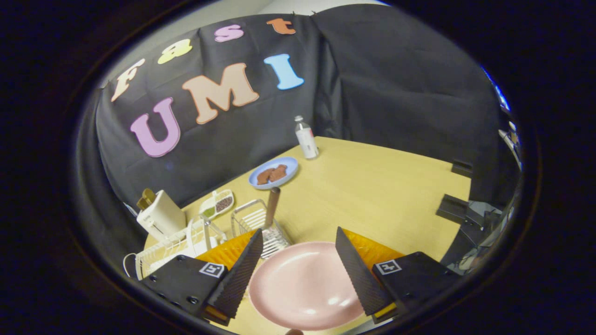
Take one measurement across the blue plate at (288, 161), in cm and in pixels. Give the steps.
Physical span ≈ 20.9 cm
Edge pixels: (249, 182), (298, 164)
Span in pixels = √((298 - 249)² + (182 - 164)²) = 52 px
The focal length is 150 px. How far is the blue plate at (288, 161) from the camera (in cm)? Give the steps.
Depth = focal length · physical span / span in pixels = 150 · 20.9 / 52 = 60.3 cm
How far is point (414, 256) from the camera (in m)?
0.063
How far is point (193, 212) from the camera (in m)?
0.507
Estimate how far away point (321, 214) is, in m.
0.338
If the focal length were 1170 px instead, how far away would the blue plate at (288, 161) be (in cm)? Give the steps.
Depth = focal length · physical span / span in pixels = 1170 · 20.9 / 52 = 470.2 cm
